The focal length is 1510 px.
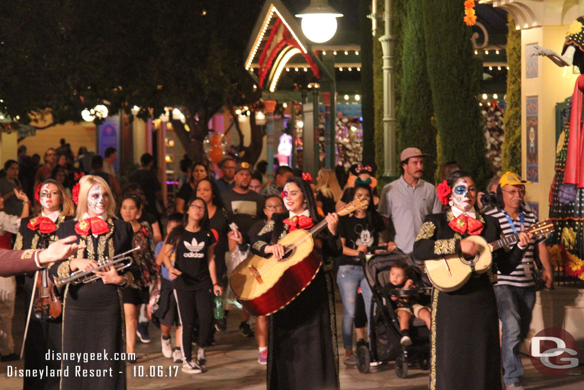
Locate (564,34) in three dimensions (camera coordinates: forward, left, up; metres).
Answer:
(17.59, -3.18, 1.87)

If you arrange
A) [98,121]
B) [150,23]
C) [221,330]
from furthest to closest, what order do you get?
[98,121], [150,23], [221,330]

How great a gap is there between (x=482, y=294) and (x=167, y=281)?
18.6 feet

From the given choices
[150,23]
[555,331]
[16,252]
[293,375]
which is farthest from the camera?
[150,23]

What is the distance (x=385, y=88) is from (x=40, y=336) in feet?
36.3

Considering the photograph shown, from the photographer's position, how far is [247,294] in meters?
11.8

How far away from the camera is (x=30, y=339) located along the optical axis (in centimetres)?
1283

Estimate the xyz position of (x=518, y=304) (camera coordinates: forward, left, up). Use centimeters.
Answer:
(1376, -206, -100)

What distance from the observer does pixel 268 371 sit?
12.0m

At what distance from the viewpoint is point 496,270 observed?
11.4m

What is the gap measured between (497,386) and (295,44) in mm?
15124

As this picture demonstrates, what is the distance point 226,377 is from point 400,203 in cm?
268

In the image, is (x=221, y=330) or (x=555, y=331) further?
(x=221, y=330)

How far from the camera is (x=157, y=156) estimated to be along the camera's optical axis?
74.7 metres

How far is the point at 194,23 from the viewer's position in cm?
4132

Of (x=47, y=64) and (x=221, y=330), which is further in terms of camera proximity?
(x=47, y=64)

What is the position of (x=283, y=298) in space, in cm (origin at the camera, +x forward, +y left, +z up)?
(1168, 6, -80)

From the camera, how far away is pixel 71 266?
11.2 m

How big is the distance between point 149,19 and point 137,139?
34011mm

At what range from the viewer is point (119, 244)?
11.7 m

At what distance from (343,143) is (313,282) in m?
41.0

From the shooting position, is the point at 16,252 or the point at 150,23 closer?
the point at 16,252

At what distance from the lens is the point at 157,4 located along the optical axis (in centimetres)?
4080
